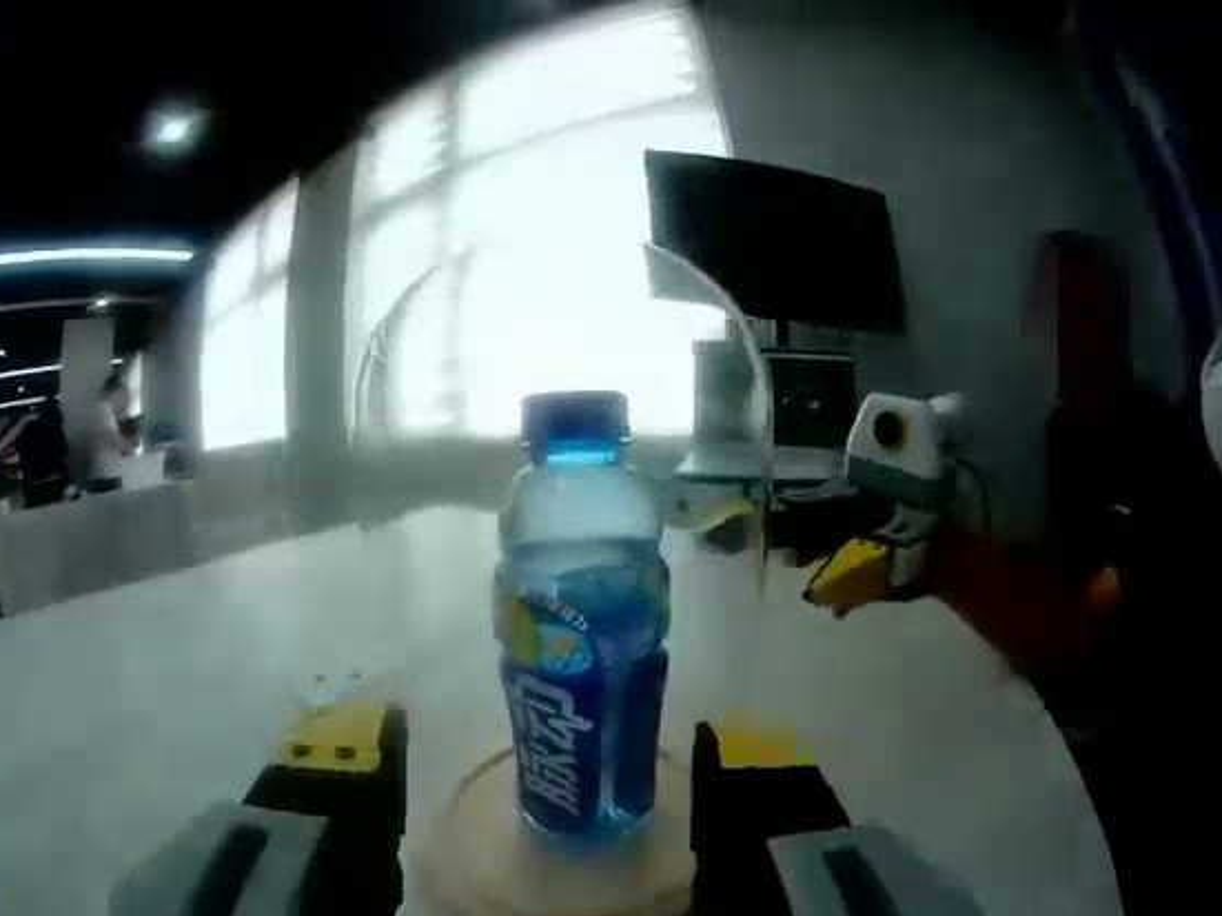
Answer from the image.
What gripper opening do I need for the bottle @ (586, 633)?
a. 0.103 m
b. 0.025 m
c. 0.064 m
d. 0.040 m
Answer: c.
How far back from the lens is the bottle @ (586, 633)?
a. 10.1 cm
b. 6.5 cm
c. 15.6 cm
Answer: c.
